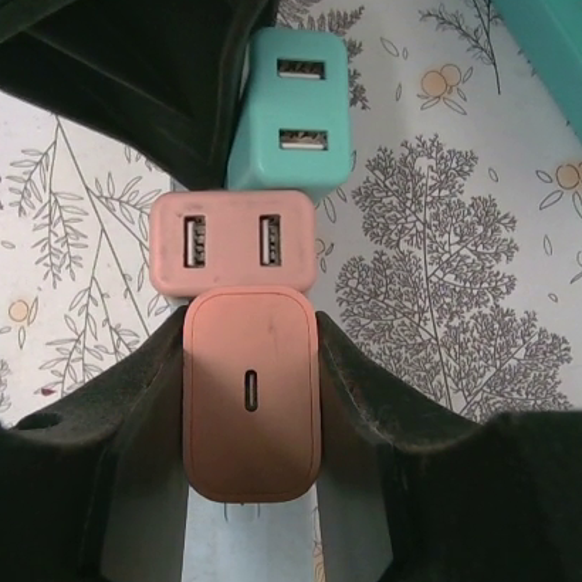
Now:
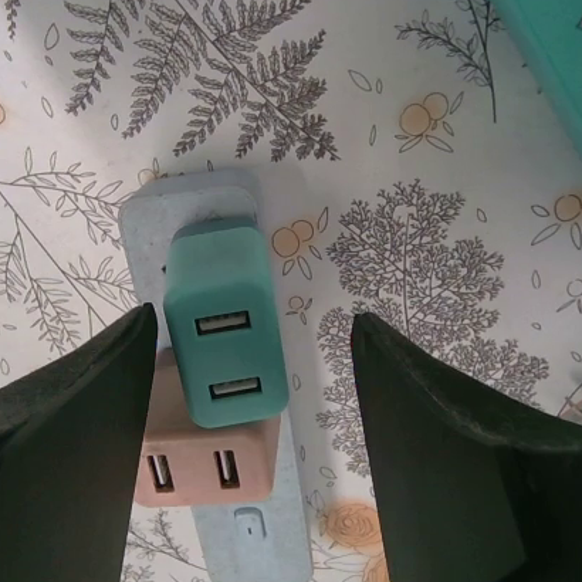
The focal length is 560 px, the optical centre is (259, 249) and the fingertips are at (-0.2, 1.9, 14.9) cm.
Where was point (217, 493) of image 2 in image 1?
[254, 270]
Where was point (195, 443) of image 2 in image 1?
[238, 202]
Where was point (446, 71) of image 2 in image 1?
[458, 49]
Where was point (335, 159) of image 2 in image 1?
[366, 108]
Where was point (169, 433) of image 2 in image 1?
[211, 189]
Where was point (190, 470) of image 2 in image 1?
[228, 238]
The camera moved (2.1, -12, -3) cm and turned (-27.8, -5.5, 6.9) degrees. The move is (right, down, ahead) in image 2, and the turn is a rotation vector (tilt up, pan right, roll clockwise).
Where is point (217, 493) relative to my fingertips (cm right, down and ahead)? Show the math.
Match in image 1: (254, 270)
Lens distortion: small
With the camera's turn undone = (254, 270) rotated by (27.8, 5.5, -6.9) degrees = (296, -23)
Parallax in y = -23 − 493 = -516 px
Pixels from centre = -23 − 249 = -272 px
Depth = (focal length × move down − pixels from centre × move ahead) ÷ parallax = (560 × (-12) − (-272) × (-3)) ÷ (-516) = (-6720 − 816) ÷ (-516) = -7536 ÷ (-516) = 14.6 cm
Right of the camera = (x − centre x) × depth ÷ focal length = (217 − 259) × 14.6 ÷ 560 = -1.1 cm
Down from the camera = (y − centre y) × depth ÷ focal length = (493 − 249) × 14.6 ÷ 560 = 6.4 cm
Offset = (right, down, depth) − fingertips = (-1.1, 6.4, 14.6) − (-0.2, 1.9, 14.9) = (-0.9, 4.5, -0.3) cm
If I closed now, would that point be between the fingertips? no
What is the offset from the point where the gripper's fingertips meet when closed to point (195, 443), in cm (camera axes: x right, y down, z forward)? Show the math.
Match in image 1: (238, 202)
Lens distortion: small
With the camera's turn undone = (238, 202) rotated by (27.8, 5.5, -6.9) degrees = (269, -109)
Parallax in y = -109 − 443 = -552 px
Pixels from centre = -109 − 249 = -358 px
Depth = (focal length × move down − pixels from centre × move ahead) ÷ parallax = (560 × (-12) − (-358) × (-3)) ÷ (-552) = (-6720 − 1074) ÷ (-552) = -7794 ÷ (-552) = 14.1 cm
Right of the camera = (x − centre x) × depth ÷ focal length = (195 − 259) × 14.1 ÷ 560 = -1.6 cm
Down from the camera = (y − centre y) × depth ÷ focal length = (443 − 249) × 14.1 ÷ 560 = 4.9 cm
Offset = (right, down, depth) − fingertips = (-1.6, 4.9, 14.1) − (-0.2, 1.9, 14.9) = (-1.4, 3.0, -0.8) cm
If I closed now, would that point be between the fingertips? maybe
